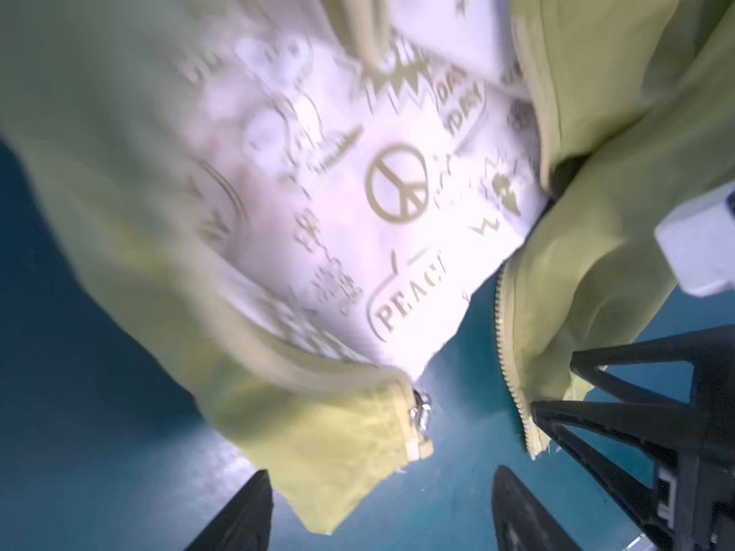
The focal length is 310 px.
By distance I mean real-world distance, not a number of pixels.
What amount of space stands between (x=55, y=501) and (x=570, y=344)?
26.2 cm

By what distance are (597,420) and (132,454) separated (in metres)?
0.201

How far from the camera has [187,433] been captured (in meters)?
0.121

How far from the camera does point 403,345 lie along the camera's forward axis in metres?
0.152

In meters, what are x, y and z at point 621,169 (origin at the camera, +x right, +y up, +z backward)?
(0.125, 0.048, -0.150)

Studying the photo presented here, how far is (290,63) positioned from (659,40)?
167mm

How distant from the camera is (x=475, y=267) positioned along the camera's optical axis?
0.543ft

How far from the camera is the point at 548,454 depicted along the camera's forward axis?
0.199 meters

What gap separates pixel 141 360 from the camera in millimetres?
116

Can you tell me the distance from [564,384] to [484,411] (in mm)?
65

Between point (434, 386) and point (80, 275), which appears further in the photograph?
point (434, 386)

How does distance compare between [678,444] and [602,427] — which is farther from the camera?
[602,427]

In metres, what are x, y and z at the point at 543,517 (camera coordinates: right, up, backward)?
(0.040, -0.051, -0.064)

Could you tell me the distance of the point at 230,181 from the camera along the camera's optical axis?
12.0 centimetres

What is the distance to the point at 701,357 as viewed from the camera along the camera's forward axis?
14.4cm

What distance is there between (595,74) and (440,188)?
0.268ft

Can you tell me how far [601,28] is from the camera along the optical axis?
5.28 inches

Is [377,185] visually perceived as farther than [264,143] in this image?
Yes

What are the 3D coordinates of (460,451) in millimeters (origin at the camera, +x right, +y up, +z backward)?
(54, -96, -170)

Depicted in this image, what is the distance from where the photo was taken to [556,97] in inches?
5.78

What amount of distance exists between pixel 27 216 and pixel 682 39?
0.269 metres
